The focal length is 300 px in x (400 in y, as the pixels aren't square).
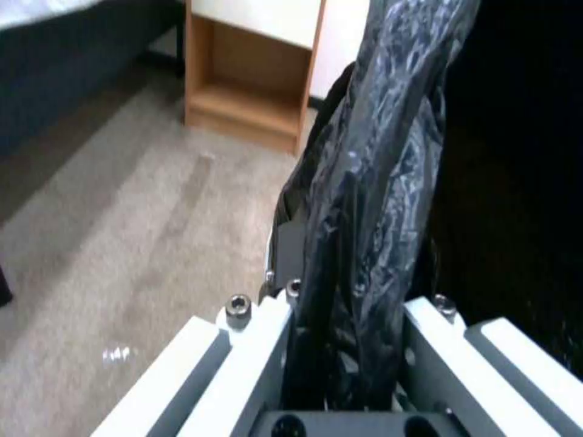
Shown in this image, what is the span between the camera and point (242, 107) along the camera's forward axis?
102.8cm

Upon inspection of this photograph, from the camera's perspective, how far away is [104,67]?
24.06 inches

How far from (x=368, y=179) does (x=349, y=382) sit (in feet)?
0.134

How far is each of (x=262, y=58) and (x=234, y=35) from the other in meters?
0.121

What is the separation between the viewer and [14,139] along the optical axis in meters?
0.423

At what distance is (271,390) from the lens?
0.255 ft

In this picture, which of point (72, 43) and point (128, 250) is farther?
point (128, 250)

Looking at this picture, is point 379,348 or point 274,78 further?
point 274,78

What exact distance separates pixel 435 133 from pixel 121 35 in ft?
2.524

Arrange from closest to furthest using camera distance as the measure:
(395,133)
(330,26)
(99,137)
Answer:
(395,133) < (99,137) < (330,26)

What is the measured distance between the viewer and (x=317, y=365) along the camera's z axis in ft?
0.284

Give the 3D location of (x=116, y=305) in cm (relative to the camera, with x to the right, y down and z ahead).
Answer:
(-30.6, 11.5, 51.8)

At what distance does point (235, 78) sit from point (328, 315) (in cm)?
121.4

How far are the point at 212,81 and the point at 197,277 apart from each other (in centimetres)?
71.4

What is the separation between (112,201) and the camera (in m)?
0.684

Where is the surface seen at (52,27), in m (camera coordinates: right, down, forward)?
(-0.364, -0.218, 0.448)

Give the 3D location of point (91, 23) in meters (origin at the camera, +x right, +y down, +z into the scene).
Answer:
(-0.369, -0.270, 0.543)

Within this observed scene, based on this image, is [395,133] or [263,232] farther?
[263,232]

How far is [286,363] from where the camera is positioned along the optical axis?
0.287 ft

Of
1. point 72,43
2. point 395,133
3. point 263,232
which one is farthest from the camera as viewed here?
point 263,232

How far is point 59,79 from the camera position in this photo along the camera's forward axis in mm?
487

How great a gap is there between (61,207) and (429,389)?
77.4 centimetres

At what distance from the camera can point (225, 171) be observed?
0.868 metres
